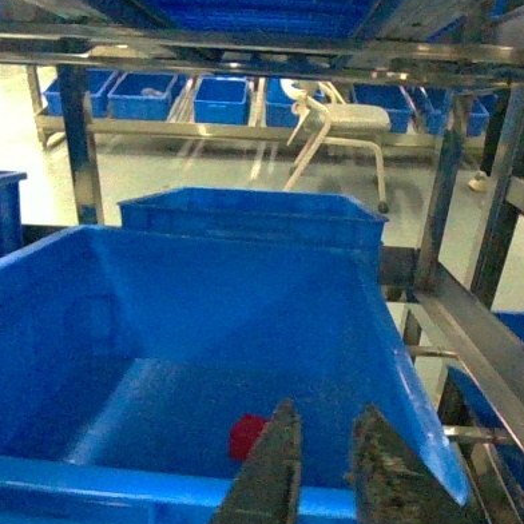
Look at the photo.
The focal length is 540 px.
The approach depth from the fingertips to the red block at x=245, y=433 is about 27.6 centimetres.
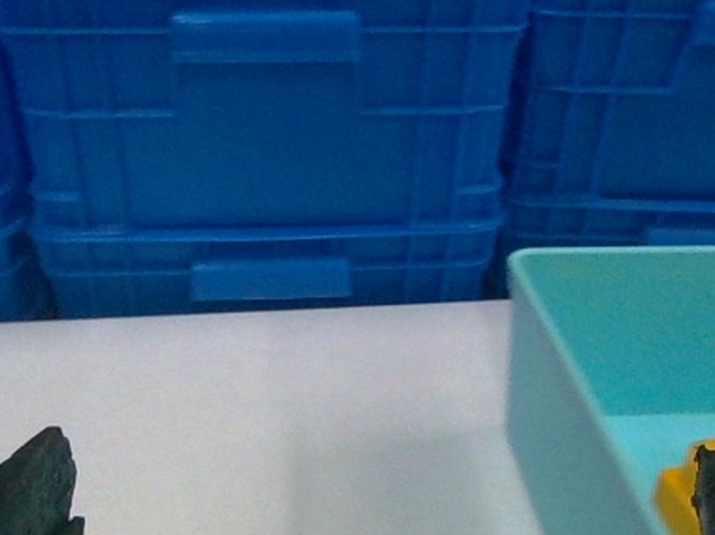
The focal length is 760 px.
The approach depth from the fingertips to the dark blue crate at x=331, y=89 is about 37.7 centimetres.
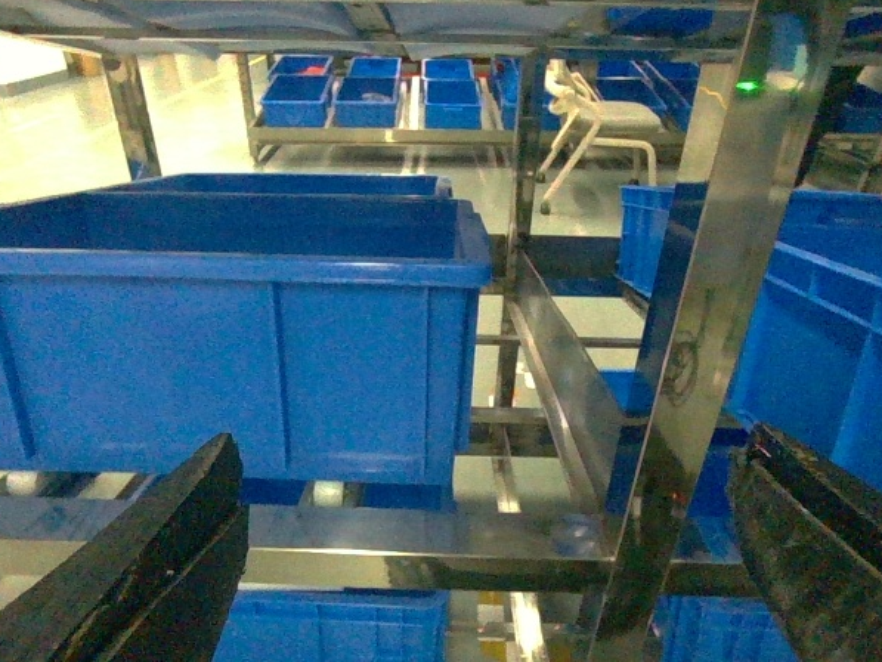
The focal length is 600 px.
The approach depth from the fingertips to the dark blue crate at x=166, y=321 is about 26.5 centimetres.
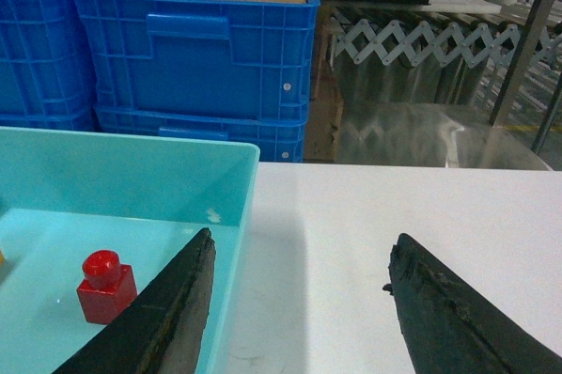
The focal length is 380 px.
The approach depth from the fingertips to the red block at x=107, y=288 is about 11.4 centimetres.
